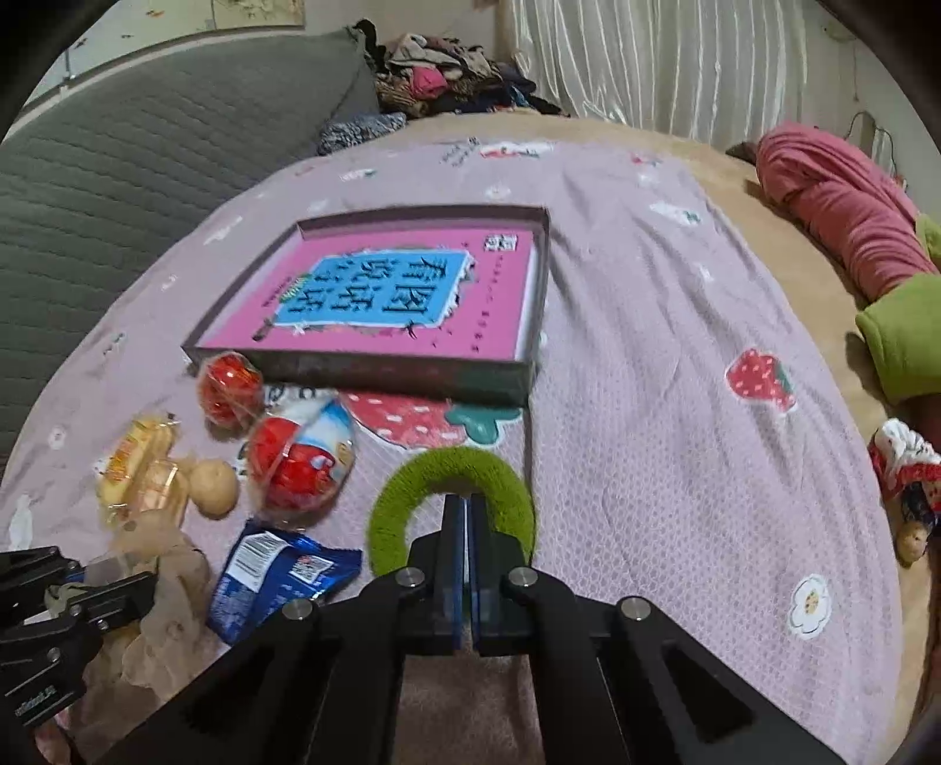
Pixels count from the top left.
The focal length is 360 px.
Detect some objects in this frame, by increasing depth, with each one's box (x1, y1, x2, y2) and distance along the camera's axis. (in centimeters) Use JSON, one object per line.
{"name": "blue snack packet", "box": [207, 519, 362, 645], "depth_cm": 12.9}
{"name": "red wrapped candy ball", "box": [246, 401, 353, 513], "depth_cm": 14.5}
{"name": "green fuzzy ring", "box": [368, 447, 535, 576], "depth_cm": 14.7}
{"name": "small beige ball", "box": [189, 459, 239, 518], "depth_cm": 16.8}
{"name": "red wrapped candy ball", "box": [197, 352, 264, 429], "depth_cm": 19.0}

